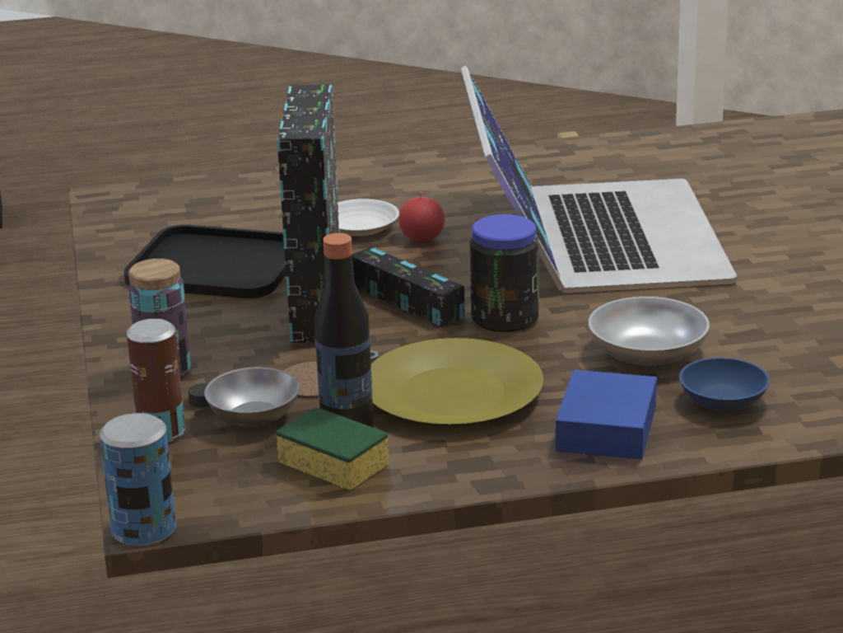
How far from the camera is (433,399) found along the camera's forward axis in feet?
7.030

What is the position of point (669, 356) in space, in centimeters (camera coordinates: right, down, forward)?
(28.8, 4.6, 216.7)

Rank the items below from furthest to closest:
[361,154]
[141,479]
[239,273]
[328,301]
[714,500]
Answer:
[361,154] → [714,500] → [239,273] → [328,301] → [141,479]

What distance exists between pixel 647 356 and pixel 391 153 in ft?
10.176

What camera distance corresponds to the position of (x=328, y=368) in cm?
203.7

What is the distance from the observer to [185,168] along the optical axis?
5.150 meters

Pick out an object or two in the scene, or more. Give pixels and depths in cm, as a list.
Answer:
- bowl (365, 217): 262.4 cm
- box (307, 199): 220.5 cm

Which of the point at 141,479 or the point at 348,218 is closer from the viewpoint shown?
the point at 141,479

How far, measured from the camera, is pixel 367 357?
2.045 meters

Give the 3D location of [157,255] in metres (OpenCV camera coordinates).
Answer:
(-0.358, -0.082, 2.529)

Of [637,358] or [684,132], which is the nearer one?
[637,358]

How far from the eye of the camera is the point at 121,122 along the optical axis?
549.7cm

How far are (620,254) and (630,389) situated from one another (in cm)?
42.4

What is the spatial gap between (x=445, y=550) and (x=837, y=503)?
751 mm

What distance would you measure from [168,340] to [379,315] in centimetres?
39.7

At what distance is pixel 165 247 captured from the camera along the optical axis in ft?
8.376

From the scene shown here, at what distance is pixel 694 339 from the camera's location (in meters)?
2.234

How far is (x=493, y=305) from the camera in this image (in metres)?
2.280
